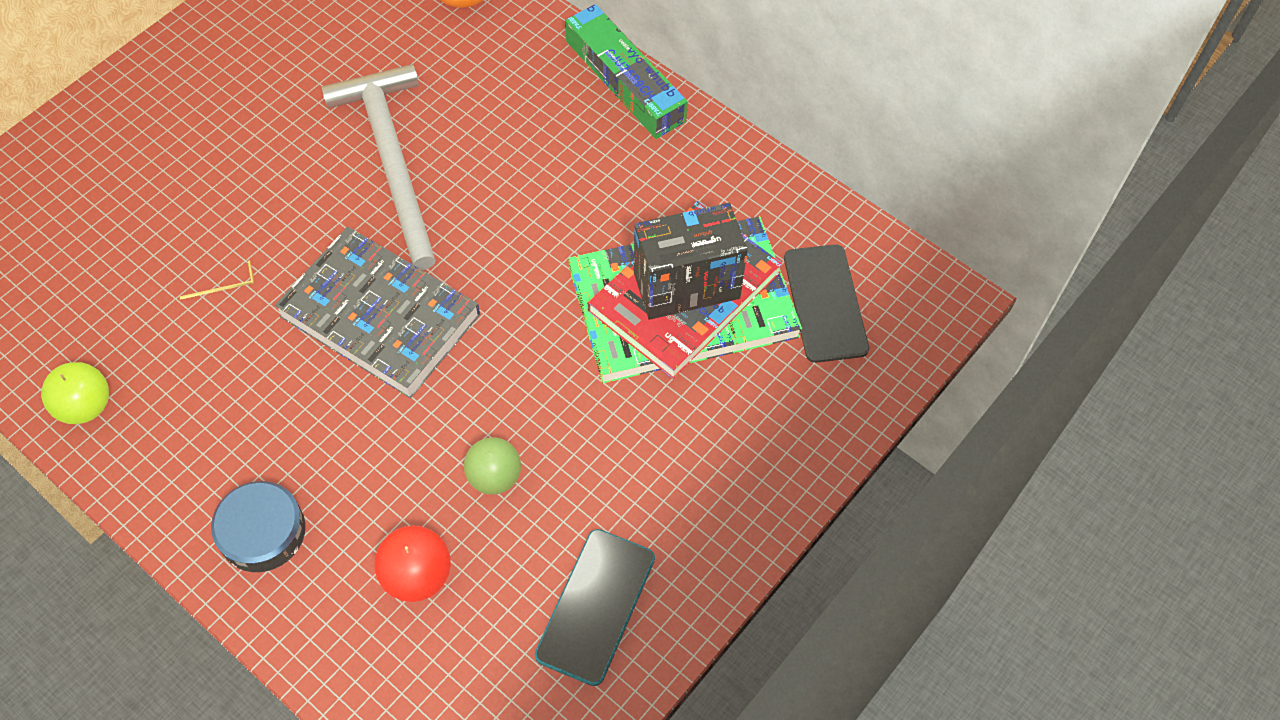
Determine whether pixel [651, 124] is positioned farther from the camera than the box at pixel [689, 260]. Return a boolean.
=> true
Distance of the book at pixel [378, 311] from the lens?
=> 4.6 ft
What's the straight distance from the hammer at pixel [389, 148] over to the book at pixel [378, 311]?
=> 0.7 ft
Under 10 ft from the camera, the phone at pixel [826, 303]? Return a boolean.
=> true
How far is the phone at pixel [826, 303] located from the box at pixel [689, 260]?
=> 0.7 ft
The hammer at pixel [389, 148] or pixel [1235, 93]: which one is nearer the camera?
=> the hammer at pixel [389, 148]
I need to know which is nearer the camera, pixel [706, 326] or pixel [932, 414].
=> pixel [706, 326]
